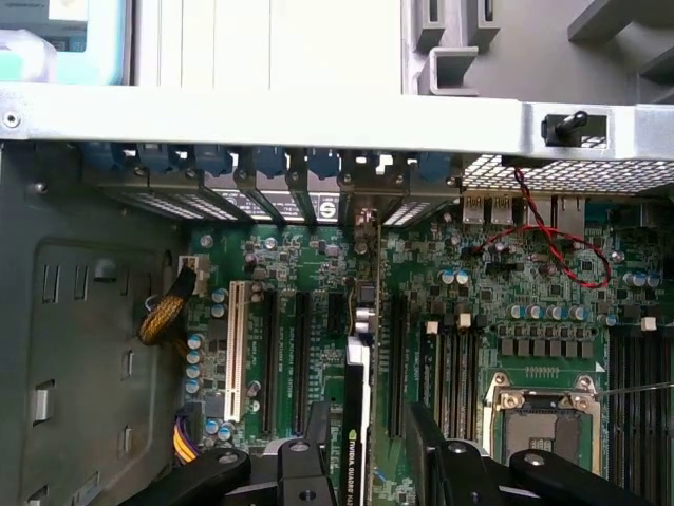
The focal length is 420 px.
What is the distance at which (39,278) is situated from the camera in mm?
143

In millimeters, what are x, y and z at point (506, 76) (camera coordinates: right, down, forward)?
(119, -124, 292)

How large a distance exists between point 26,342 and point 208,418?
0.147m

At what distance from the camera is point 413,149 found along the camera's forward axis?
0.405 ft

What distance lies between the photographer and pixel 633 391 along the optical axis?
26.6 centimetres

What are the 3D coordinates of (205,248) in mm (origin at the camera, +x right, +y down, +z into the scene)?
(-86, -3, 272)

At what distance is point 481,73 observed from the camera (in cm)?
29.2

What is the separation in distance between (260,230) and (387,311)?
98 millimetres

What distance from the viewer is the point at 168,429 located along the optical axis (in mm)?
254

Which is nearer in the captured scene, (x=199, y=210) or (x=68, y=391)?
(x=68, y=391)

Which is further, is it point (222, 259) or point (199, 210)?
point (222, 259)

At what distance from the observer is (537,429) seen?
26.4 cm

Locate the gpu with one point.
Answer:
(357,443)

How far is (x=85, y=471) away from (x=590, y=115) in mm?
233

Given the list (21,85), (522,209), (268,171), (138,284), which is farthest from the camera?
(522,209)

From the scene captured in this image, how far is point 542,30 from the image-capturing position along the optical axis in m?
0.294

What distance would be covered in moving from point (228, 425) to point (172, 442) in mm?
37

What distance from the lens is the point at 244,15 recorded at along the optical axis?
30.3cm
